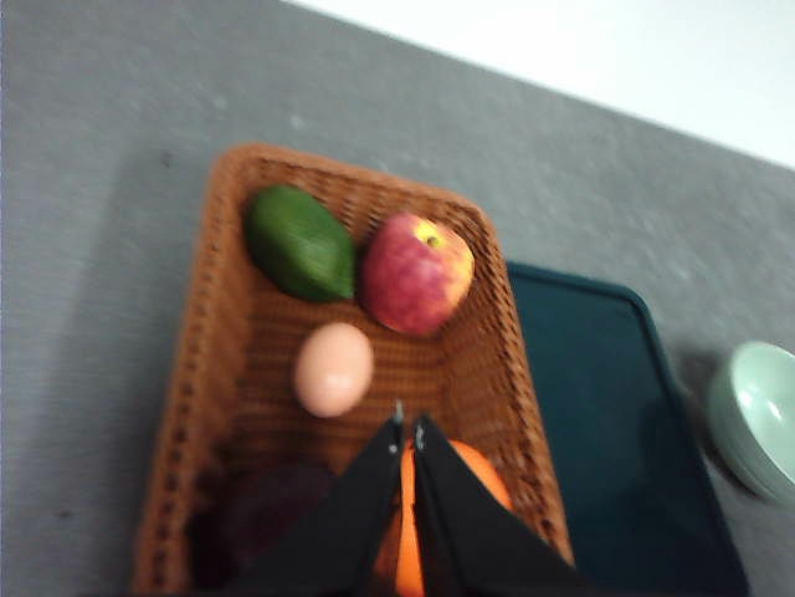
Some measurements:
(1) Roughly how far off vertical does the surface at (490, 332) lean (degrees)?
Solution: approximately 23 degrees
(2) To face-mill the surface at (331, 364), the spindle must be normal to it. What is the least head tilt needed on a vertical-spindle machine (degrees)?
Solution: approximately 14 degrees
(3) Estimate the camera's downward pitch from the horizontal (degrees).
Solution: approximately 48 degrees
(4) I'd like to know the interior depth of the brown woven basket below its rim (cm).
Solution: approximately 5 centimeters
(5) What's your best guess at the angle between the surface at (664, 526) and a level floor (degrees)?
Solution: approximately 1 degree
